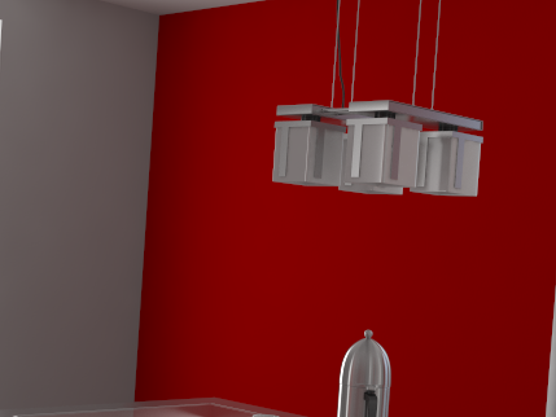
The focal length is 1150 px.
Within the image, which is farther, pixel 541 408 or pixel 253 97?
pixel 253 97

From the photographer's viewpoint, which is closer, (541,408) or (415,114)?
(415,114)

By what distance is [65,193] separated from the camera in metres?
5.70

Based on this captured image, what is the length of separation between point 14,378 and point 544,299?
263 centimetres

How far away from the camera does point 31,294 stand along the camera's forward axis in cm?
558

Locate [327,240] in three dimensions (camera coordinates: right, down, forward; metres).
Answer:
(0.22, 0.14, 5.10)

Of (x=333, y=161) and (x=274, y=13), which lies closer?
(x=333, y=161)

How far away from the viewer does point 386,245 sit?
4.85 m

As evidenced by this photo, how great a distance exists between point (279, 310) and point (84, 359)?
114cm

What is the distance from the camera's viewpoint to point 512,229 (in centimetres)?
440

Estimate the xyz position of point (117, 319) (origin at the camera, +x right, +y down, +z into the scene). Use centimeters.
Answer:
(-83, 57, 593)

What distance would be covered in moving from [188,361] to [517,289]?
198 centimetres

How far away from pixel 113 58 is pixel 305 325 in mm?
1747

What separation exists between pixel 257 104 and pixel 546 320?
1.89 m

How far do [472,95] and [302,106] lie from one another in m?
2.39

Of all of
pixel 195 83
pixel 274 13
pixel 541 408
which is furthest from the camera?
pixel 195 83

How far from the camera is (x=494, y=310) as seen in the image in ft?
14.5

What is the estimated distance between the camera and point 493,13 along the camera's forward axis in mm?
4547

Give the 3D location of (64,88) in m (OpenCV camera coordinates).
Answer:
(-1.03, -0.58, 5.69)

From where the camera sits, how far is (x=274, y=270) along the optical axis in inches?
210

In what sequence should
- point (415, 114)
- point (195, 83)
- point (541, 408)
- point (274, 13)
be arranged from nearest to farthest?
point (415, 114), point (541, 408), point (274, 13), point (195, 83)

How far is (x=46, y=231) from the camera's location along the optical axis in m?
5.63

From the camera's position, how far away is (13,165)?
5.50 metres
